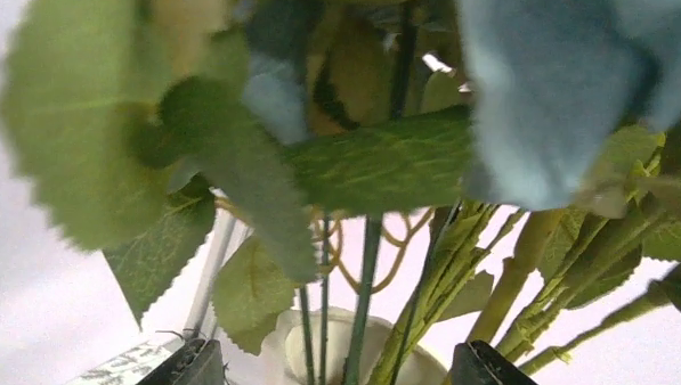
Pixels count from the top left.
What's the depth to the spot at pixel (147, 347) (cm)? 49.2 cm
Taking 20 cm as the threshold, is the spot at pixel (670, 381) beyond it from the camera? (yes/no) yes
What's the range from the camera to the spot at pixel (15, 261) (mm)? 328 mm
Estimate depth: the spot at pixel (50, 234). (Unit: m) 0.348 m
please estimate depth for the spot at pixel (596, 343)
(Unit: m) 0.430 m
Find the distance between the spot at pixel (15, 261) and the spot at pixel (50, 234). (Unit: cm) 2.9 cm
